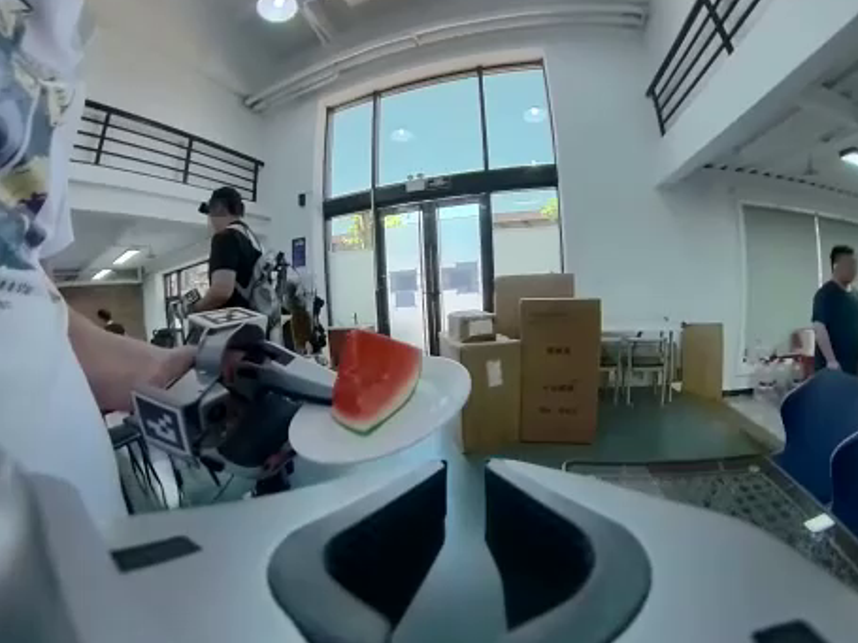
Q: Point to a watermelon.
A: column 374, row 378
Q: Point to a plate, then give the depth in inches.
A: column 427, row 398, 8 inches
